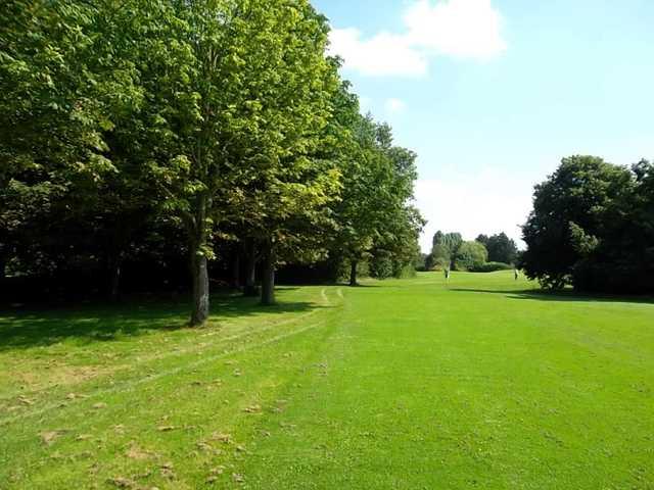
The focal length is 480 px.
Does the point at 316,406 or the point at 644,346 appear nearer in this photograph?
the point at 316,406

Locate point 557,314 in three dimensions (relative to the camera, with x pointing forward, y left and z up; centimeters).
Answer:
(2191, -1051, -319)

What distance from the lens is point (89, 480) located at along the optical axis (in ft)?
18.5

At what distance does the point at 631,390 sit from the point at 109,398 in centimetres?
984

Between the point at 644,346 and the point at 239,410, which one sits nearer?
the point at 239,410

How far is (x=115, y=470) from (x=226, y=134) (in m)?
13.0

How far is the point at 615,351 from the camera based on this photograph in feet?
42.9

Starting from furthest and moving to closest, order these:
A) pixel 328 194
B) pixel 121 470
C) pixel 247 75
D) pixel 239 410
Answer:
pixel 328 194, pixel 247 75, pixel 239 410, pixel 121 470

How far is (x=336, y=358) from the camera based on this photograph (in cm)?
1189

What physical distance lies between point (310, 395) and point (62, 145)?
31.4 ft

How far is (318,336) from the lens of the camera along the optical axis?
15.4 meters

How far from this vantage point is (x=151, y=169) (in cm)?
1531

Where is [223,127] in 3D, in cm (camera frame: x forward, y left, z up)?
(1625, 351, 399)

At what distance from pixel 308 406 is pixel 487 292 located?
35.8 metres

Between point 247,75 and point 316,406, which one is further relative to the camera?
point 247,75

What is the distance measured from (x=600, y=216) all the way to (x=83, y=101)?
45.1 meters

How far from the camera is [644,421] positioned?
7.51m

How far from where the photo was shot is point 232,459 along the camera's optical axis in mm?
6172

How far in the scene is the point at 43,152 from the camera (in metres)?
13.1

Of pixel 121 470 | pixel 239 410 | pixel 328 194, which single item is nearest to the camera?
pixel 121 470

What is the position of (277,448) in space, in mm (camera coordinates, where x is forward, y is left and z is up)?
(6508, 671, -2762)

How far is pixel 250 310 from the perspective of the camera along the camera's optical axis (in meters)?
23.0

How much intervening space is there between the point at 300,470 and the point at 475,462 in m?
2.20
